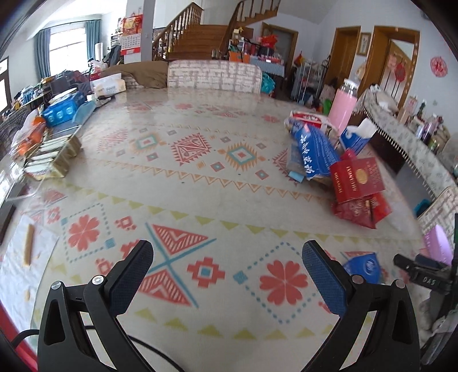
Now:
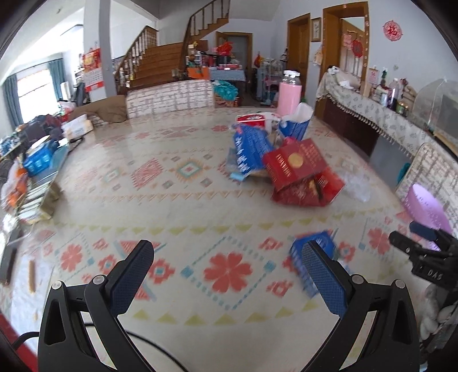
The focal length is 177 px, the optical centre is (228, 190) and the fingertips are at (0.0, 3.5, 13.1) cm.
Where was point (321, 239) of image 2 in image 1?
[372, 262]
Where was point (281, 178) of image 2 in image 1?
[348, 191]
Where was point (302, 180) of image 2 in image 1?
[362, 198]
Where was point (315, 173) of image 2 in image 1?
[373, 194]
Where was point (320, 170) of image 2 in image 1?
[378, 191]
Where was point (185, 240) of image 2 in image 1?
[239, 238]
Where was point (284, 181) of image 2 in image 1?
[349, 195]
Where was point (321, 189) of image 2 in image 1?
[372, 210]
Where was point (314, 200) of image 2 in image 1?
[367, 220]
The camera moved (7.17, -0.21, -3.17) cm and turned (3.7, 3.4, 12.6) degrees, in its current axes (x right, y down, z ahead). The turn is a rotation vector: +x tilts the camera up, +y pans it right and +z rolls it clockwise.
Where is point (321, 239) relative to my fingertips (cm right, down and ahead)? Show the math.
In image 1: (372, 262)
Lens distortion: too large to triangulate
Estimated depth ≈ 18.7 cm
Right of the camera ≈ 11.3 cm
Down from the camera ≈ 6.0 cm
From the fingertips = (right, down, depth) - fingertips = (11.3, 6.0, 18.7) - (0.0, 3.5, 13.1) = (11.3, 2.5, 5.6) cm
Is that point where the fingertips would close? no
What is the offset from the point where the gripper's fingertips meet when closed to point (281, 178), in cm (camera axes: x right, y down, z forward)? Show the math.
In image 1: (348, 191)
Lens distortion: too large to triangulate
Estimated depth ≈ 23.6 cm
Right of the camera ≈ 7.4 cm
Down from the camera ≈ -1.6 cm
From the fingertips = (right, down, depth) - fingertips = (7.4, -1.6, 23.6) - (0.0, 3.5, 13.1) = (7.4, -5.1, 10.5) cm
Is that point where the fingertips would close? no
